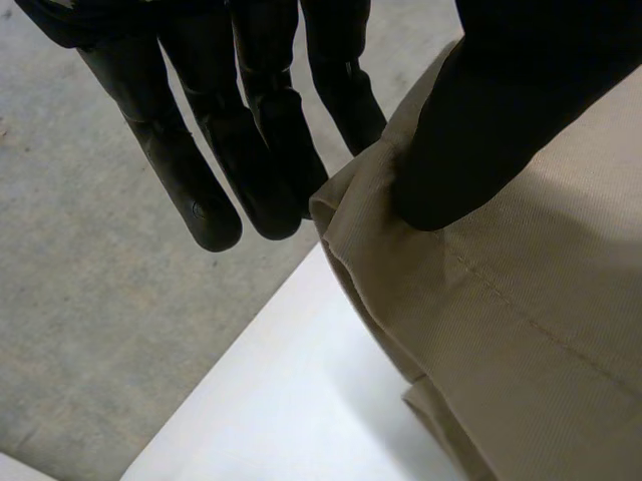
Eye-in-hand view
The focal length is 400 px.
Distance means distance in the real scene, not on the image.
Question: What's the straight distance from point (221, 286) over to point (103, 373)? Answer in a sentence.
Answer: The real-world distance between point (221, 286) and point (103, 373) is approximately 0.200 m.

Question: Based on this photo, what's the distance between point (108, 171) and point (141, 314)? Answer in a sentence.
Answer: The distance from point (108, 171) to point (141, 314) is 0.203 m.

Question: How long would a straight line from point (103, 128) to point (220, 329) be? Answer in a sentence.
Answer: Going straight from point (103, 128) to point (220, 329) covers 0.324 m.

